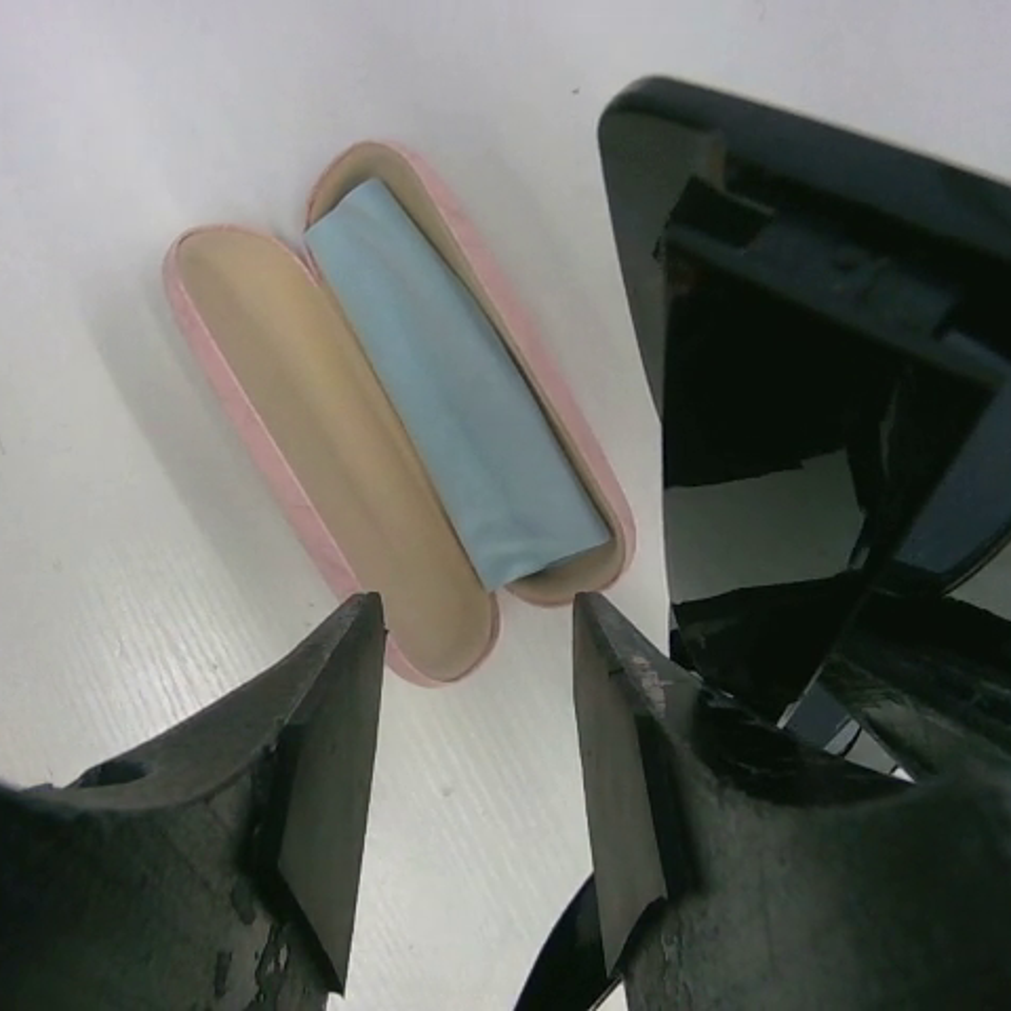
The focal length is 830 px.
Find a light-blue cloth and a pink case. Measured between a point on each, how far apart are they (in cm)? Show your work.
Light-blue cloth: at (523, 514), depth: about 27.2 cm
Pink case: at (270, 338), depth: about 25.7 cm
Difference in the image plane: about 9.7 cm
Depth difference = 27.2 - 25.7 = 1.5 cm
Straight-line distance = sqrt(difference in the image plane^2 + depth difference^2) = sqrt(9.7^2 + 1.5^2) = 9.8 cm
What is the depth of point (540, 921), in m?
0.293
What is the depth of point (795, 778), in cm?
6.9
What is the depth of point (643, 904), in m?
0.082
